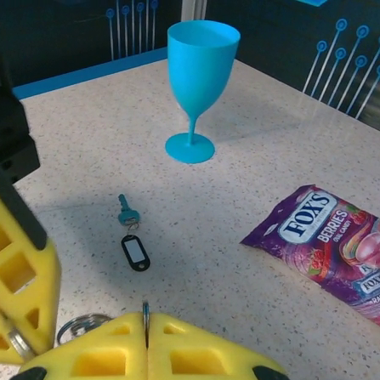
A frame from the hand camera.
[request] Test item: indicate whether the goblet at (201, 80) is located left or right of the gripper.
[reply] right
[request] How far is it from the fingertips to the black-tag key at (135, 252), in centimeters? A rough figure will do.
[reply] 28 centimeters
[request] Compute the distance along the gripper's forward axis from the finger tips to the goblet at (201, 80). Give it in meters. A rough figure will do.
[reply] 0.34 meters
